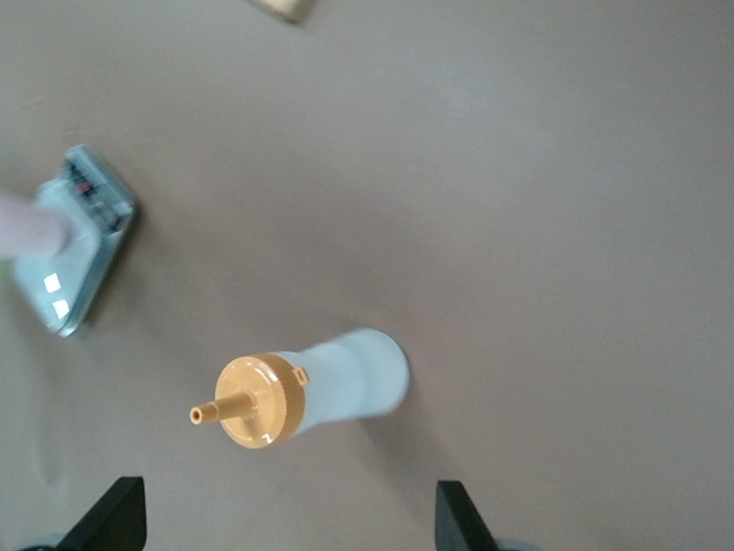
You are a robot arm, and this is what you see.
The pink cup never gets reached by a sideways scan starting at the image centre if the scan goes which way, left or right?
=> Right.
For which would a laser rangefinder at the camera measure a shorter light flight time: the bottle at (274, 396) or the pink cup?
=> The bottle.
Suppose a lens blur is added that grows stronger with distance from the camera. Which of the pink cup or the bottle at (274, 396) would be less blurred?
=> The bottle.
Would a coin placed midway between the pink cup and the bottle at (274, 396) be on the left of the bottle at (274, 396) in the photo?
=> Yes.
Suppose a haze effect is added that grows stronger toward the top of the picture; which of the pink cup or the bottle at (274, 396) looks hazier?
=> The pink cup.
